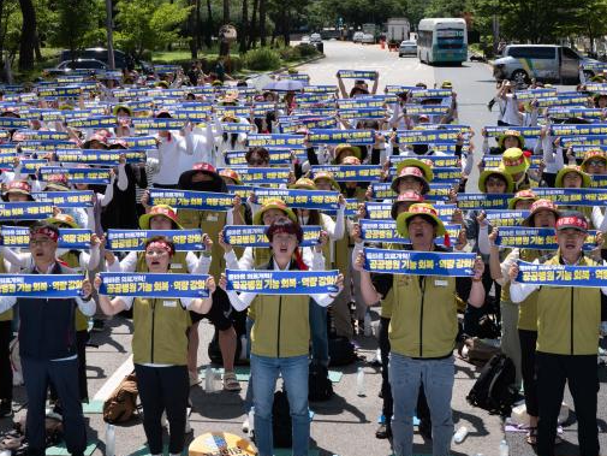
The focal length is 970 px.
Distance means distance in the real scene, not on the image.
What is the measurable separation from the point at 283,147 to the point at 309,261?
5659mm

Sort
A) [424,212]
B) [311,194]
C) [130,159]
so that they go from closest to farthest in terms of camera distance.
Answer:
[424,212] → [311,194] → [130,159]

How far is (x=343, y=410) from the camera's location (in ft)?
29.4

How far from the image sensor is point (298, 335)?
24.1 feet

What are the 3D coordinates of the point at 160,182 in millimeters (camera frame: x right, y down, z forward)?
(-1999, -638, 13566)

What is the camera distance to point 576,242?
7.18 m

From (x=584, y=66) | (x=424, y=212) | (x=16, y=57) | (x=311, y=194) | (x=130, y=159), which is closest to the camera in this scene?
(x=424, y=212)

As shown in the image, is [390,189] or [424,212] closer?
[424,212]

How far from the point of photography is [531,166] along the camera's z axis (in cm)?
1274

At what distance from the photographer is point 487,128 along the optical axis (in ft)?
48.1

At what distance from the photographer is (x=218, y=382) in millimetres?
9657

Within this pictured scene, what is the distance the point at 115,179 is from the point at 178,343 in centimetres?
526

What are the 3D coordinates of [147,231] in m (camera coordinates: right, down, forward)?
(-1.30, 0.03, 8.05)

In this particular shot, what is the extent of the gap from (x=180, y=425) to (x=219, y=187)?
348 cm

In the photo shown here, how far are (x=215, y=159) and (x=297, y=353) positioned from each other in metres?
7.78

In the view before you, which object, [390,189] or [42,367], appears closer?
[42,367]

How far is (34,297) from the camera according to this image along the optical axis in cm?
748

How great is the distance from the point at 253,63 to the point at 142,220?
54417 millimetres

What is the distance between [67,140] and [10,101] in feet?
17.1

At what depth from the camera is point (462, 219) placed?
800cm

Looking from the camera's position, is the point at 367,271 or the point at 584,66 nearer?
the point at 367,271

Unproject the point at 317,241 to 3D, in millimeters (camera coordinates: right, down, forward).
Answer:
(118, 108, 7940)

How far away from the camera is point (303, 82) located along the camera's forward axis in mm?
21899
